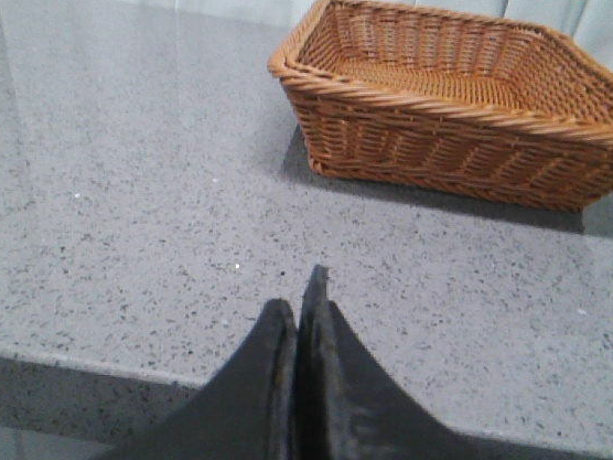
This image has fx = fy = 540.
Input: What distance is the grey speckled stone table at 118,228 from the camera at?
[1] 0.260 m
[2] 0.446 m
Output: 1
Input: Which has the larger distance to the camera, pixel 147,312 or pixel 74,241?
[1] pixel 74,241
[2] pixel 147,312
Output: 1
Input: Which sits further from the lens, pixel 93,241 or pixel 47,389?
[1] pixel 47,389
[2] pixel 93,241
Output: 2
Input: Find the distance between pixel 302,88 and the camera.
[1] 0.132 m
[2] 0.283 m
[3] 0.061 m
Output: 2
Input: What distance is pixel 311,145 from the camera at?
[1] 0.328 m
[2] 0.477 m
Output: 1
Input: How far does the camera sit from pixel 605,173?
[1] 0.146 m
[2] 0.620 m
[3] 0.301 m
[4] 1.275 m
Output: 3
